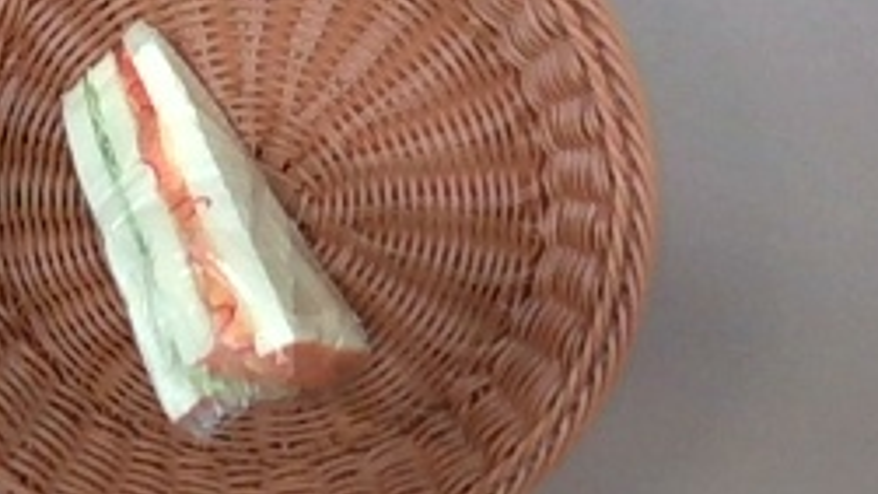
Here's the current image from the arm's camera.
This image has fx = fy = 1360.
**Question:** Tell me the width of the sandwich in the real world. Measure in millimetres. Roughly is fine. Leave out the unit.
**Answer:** 64

